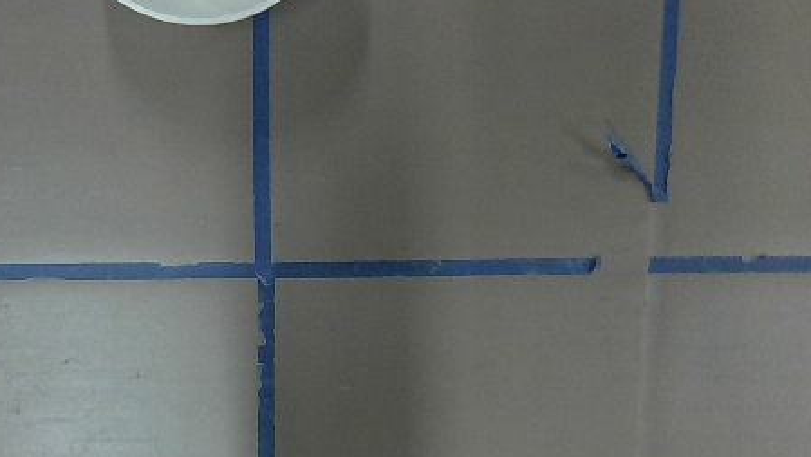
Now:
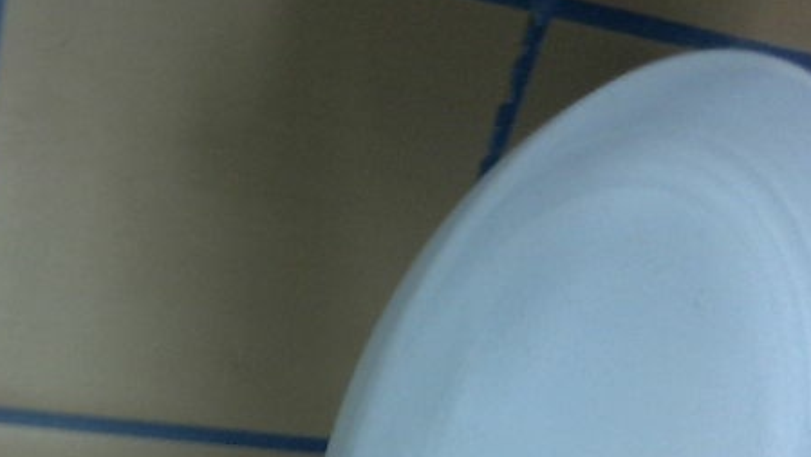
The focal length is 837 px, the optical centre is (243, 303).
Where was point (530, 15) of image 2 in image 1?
[262, 277]
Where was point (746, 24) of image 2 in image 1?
[444, 247]
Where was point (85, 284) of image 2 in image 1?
out of view
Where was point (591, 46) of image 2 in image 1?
[320, 289]
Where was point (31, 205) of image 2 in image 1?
out of view
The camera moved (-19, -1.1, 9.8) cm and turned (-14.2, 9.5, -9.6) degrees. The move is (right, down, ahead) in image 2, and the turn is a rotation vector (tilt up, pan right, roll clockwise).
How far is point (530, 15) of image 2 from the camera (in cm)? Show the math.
In image 1: (262, 277)
Lens distortion: small
With the camera's turn undone = (262, 277) rotated by (14.2, -9.5, 9.6) degrees = (143, 54)
Parallax in x = 143 - 530 = -387 px
Pixels from centre = 143 - 243 = -100 px
Depth = (focal length * move right - pixels from centre * move ahead) / parallax = (837 * (-19) - (-100) * 9.8) / (-387) = (-15903 - (-980)) / (-387) = -14923 / (-387) = 38.6 cm
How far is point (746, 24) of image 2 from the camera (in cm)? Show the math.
In image 1: (444, 247)
Lens distortion: small
With the camera's turn undone = (444, 247) rotated by (14.2, -9.5, 9.6) degrees = (331, 60)
Parallax in x = 331 - 746 = -415 px
Pixels from centre = 331 - 243 = 88 px
Depth = (focal length * move right - pixels from centre * move ahead) / parallax = (837 * (-19) - 88 * 9.8) / (-415) = (-15903 - 862.4) / (-415) = -16765.4 / (-415) = 40.4 cm
